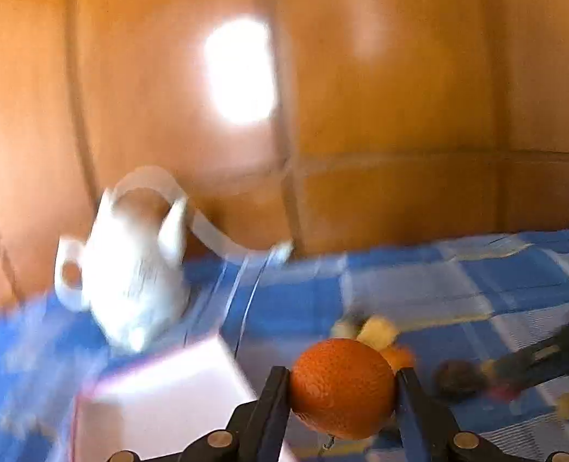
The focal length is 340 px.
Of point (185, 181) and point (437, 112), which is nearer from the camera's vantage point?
point (437, 112)

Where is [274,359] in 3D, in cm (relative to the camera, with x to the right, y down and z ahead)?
(-1.3, 13.3, 33.2)

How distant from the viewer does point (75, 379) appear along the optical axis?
34.6 cm

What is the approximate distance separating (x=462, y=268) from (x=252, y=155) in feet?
1.234

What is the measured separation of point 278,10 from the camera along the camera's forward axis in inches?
17.90

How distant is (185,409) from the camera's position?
11.02 inches

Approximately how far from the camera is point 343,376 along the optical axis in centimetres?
9.8

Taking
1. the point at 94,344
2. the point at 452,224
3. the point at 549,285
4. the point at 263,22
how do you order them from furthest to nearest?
the point at 452,224 → the point at 263,22 → the point at 94,344 → the point at 549,285

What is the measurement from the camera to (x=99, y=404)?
286 mm

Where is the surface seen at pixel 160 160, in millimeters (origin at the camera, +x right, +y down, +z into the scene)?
(-219, -129, 552)

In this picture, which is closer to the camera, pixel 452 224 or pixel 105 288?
pixel 105 288

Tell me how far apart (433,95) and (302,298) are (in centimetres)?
38.9

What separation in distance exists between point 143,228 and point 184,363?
187 millimetres

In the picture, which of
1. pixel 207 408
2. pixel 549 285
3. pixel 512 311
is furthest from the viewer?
pixel 549 285

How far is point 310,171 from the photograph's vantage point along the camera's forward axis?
1.792 feet

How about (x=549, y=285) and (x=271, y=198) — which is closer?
(x=549, y=285)

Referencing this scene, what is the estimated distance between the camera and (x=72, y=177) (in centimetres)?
57.0

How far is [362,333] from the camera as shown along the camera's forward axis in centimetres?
31.4

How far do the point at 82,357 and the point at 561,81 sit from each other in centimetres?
93.4

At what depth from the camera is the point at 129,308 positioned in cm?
39.5

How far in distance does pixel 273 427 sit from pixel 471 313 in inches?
13.69

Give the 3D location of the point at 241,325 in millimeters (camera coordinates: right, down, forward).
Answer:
(-55, 115, 400)
